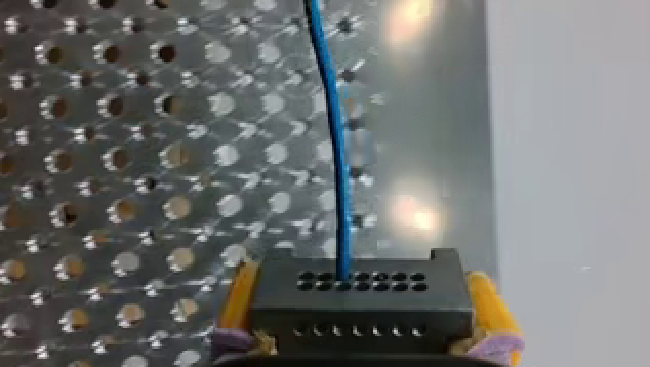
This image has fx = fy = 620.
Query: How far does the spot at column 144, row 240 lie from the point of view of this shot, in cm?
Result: 24.0
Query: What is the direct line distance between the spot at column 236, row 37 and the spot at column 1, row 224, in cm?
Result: 11.1
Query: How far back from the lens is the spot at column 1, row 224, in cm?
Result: 23.2
